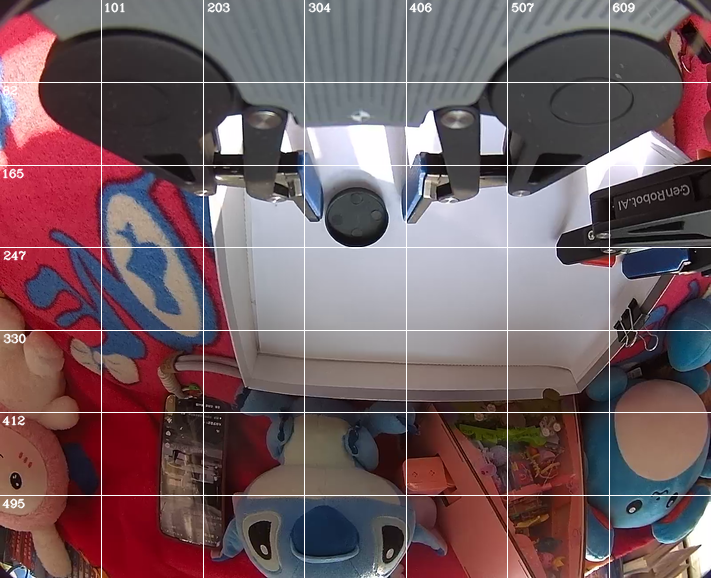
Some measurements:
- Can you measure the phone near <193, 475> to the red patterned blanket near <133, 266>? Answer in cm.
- Estimated: 21.8 cm.
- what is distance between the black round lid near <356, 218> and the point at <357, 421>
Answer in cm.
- 17.0 cm or so.
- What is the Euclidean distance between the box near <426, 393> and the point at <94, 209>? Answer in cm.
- 27.2 cm or so.
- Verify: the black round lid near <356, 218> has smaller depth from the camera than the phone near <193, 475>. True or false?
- True
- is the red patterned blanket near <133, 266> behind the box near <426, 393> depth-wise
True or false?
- False
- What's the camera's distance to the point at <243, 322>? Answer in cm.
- I'd say 20.0 cm.
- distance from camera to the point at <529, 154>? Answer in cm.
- About 6.5 cm.
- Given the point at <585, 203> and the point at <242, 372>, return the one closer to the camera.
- The point at <585, 203>, by the look of it.
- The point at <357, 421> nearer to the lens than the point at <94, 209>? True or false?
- False
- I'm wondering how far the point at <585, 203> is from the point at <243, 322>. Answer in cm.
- They're about 22.9 cm apart.
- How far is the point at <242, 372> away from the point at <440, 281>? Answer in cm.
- 14.5 cm or so.
